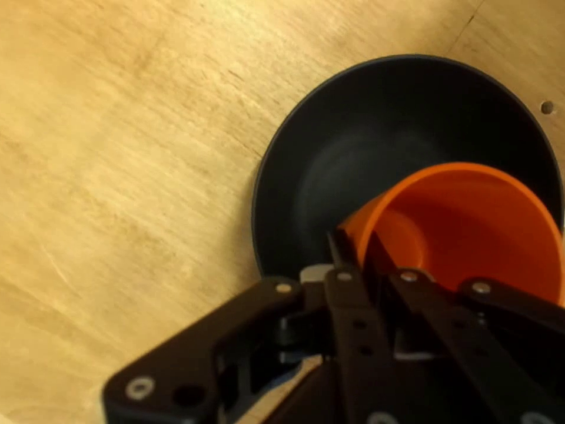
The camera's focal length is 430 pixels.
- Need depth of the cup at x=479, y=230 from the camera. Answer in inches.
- 7.9 in
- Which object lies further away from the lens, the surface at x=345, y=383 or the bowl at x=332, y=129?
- The bowl at x=332, y=129
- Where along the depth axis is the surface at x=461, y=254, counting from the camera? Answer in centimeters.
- 22.0 cm
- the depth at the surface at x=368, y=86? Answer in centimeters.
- 24.3 cm
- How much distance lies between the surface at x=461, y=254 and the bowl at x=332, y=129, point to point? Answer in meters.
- 0.104 m
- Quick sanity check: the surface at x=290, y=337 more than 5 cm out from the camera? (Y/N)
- Y
